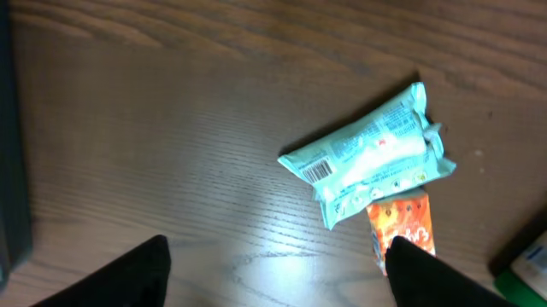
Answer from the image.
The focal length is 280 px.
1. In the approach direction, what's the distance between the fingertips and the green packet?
13.3 centimetres
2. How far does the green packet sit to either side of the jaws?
Right: 8.4 centimetres
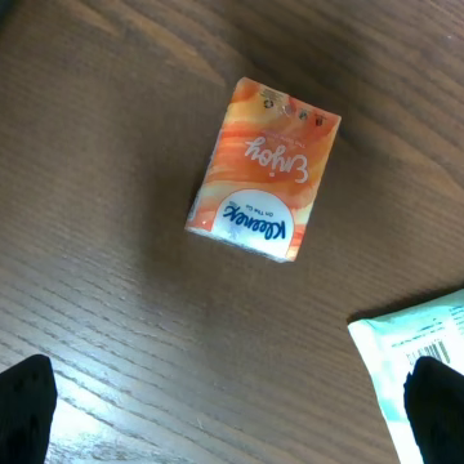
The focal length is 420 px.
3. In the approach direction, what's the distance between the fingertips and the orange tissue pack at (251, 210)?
10.4 centimetres
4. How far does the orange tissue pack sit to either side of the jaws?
Right: 1.2 centimetres
